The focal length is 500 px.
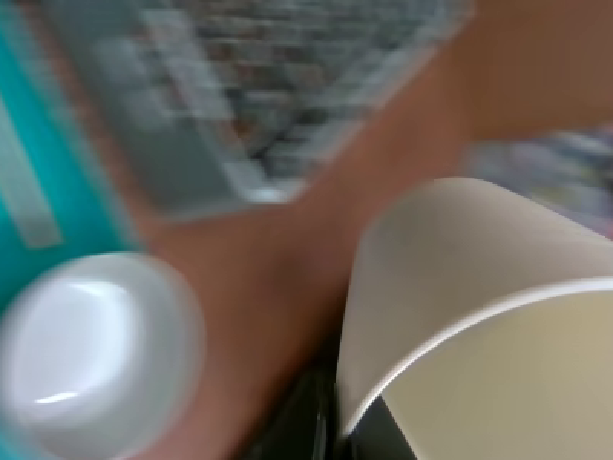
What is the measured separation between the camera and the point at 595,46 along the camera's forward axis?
2.310 feet

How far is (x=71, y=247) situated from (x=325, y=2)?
0.365 meters

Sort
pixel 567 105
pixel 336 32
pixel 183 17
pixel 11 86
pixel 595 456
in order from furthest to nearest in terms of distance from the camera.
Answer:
pixel 567 105 → pixel 336 32 → pixel 183 17 → pixel 11 86 → pixel 595 456

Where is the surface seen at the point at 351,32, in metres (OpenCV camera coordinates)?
(0.050, -0.214, 0.534)

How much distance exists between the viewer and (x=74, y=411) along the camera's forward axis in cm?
32.2

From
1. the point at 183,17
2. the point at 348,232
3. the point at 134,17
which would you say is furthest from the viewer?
the point at 348,232

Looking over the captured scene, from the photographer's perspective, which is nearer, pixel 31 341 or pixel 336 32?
pixel 31 341

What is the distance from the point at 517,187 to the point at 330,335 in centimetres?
54.2

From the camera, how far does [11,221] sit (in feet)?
0.997

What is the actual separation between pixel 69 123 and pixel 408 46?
36.5 centimetres

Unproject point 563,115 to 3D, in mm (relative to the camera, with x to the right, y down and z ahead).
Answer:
(417, -185, 777)

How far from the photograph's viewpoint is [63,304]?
318mm

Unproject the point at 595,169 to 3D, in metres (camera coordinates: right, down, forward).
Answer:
(0.494, -0.103, 0.816)

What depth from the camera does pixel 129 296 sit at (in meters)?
0.339

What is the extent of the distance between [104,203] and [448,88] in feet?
2.174

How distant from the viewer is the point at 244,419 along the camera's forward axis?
448 mm

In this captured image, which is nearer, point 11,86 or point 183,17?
point 11,86

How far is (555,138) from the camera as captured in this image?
83.1 cm

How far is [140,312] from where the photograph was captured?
344 millimetres

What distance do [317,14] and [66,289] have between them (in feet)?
1.197

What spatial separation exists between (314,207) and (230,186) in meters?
0.242

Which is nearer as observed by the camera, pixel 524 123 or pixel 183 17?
pixel 183 17

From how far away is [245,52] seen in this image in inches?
17.62
